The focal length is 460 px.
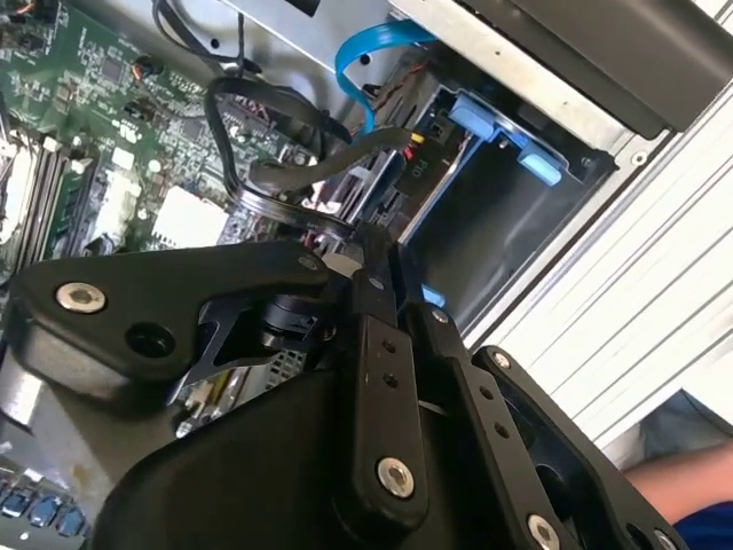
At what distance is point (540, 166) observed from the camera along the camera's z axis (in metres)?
0.166

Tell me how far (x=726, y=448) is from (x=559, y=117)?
0.667 meters

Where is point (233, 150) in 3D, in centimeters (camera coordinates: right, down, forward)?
(-9.1, -8.4, 31.2)

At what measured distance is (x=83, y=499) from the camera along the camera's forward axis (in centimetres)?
6.3

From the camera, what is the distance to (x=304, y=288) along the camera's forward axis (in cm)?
10.8

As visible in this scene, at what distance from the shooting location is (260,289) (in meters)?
0.097

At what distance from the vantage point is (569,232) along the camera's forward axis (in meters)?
0.173

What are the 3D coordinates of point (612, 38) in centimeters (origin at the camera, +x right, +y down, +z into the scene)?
(7.6, -7.2, 13.8)

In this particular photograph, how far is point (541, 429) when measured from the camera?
102 mm

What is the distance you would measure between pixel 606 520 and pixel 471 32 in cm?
13.3

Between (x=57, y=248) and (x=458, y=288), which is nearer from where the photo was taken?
(x=458, y=288)

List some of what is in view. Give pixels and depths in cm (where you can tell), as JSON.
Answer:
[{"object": "connector", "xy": [415, 171], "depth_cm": 18.1}, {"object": "thin blue cable", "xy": [364, 48]}, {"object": "black disk wire", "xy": [284, 209]}]

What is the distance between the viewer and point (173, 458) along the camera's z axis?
60 mm

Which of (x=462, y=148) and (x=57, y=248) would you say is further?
(x=57, y=248)

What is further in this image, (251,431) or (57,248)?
(57,248)

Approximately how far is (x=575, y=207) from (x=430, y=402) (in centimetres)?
11.0

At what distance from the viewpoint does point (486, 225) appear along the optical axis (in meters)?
0.244

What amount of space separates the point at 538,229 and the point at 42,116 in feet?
1.080
